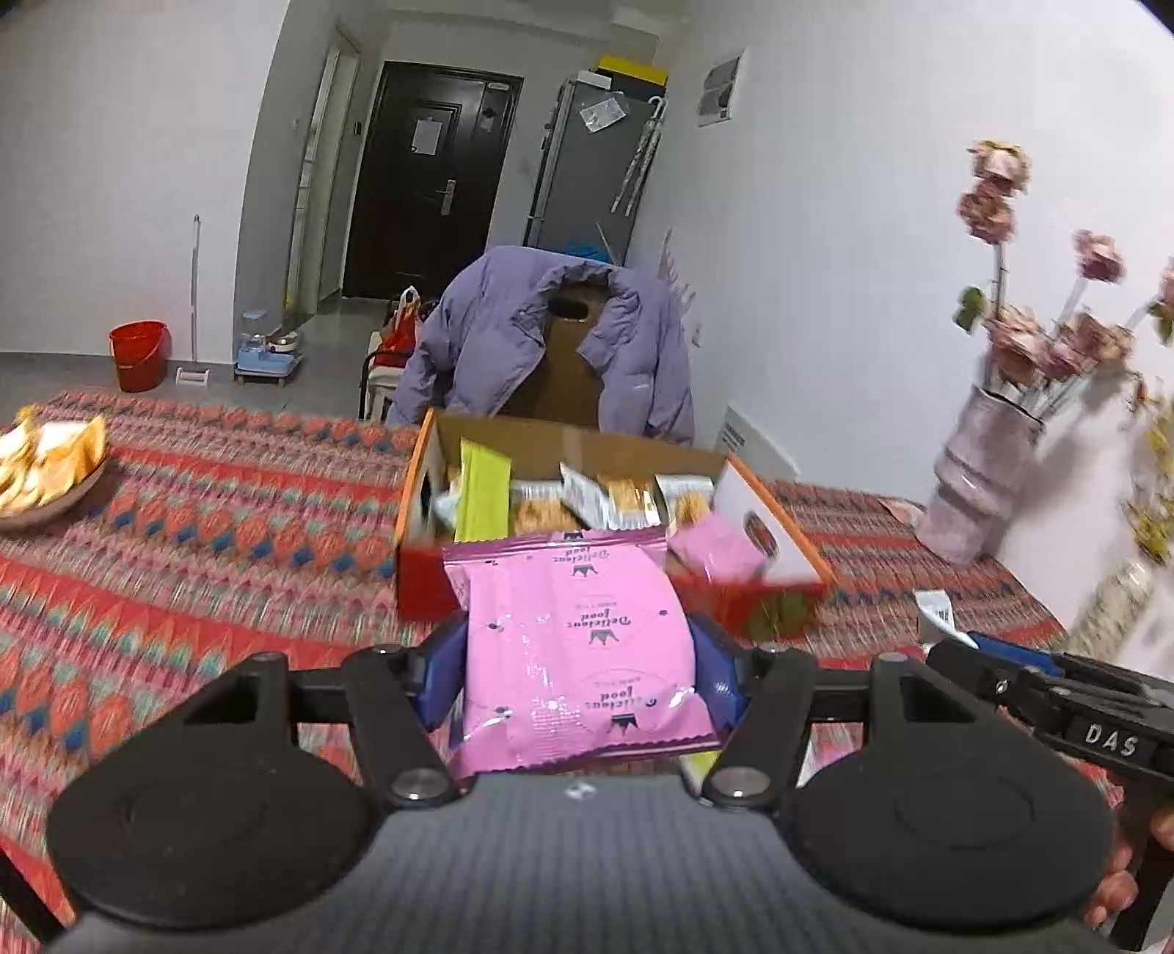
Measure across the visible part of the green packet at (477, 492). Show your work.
Actual size ≈ 4.4 cm
Edges: (457, 491), (509, 494)
Size in pixels = √((509 - 457)² + (494 - 491)²) = 52 px
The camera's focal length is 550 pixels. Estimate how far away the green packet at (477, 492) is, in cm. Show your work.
Depth = focal length × actual size / size in pixels = 550 × 4.4 / 52 = 46.5 cm
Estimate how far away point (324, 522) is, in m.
0.430
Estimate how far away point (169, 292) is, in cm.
202.7
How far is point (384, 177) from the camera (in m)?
3.804
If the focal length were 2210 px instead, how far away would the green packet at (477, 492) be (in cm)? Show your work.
Depth = focal length × actual size / size in pixels = 2210 × 4.4 / 52 = 187.0 cm
